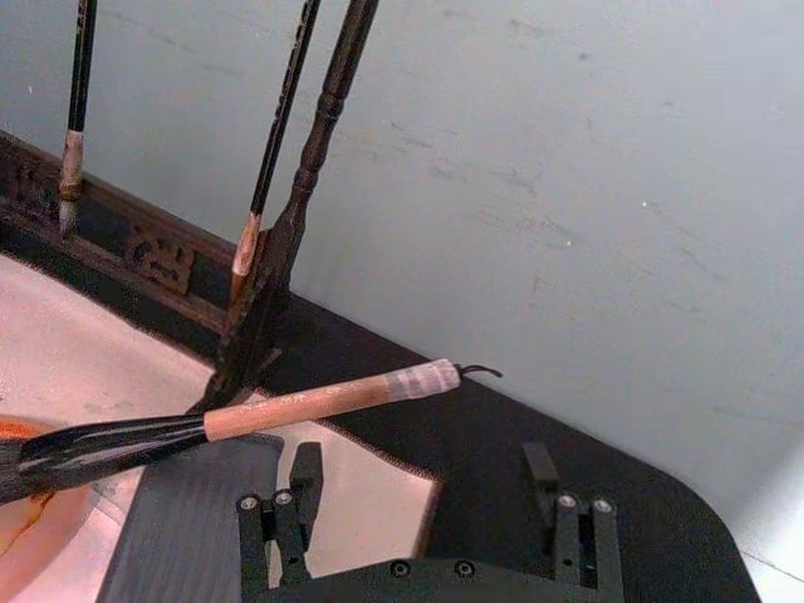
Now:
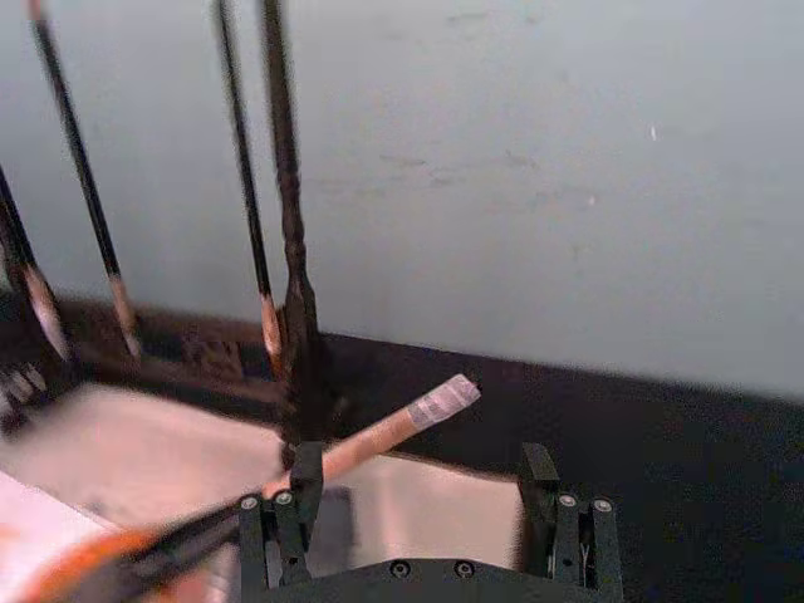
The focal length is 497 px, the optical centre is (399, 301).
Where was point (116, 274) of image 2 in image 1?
[77, 131]
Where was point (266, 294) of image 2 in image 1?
[257, 213]
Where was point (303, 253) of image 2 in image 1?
[312, 185]
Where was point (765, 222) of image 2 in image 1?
[700, 314]
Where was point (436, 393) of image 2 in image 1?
[419, 370]
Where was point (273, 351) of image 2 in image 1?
[238, 274]
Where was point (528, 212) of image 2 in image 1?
[509, 232]
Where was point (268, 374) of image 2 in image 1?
[217, 299]
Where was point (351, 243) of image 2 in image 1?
[326, 197]
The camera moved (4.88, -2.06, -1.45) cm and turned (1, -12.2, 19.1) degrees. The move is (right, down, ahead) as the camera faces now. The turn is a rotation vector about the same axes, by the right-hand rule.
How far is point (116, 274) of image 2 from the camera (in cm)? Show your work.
Same point in image 1: (77, 131)
Lens distortion: small
With the camera's turn undone = (77, 131) rotated by (-1, 12.2, -19.1) degrees = (180, 244)
Disparity in x = 180 - 116 = 64 px
Pixels from centre = 180 - 399 = -219 px
Depth = (focal length * move right - pixels from centre * move ahead) / disparity = (497 * 4.88 - (-219) * (-1.45)) / 64 = (2425.36 - 317.55) / 64 = 2107.81 / 64 = 32.9 cm
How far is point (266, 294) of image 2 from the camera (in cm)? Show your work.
Same point in image 1: (257, 213)
Lens distortion: small
With the camera's turn undone = (257, 213) rotated by (-1, 12.2, -19.1) degrees = (346, 257)
Disparity in x = 346 - 266 = 80 px
Pixels from centre = 346 - 399 = -53 px
Depth = (focal length * move right - pixels from centre * move ahead) / disparity = (497 * 4.88 - (-53) * (-1.45)) / 80 = (2425.36 - 76.85) / 80 = 2348.51 / 80 = 29.4 cm
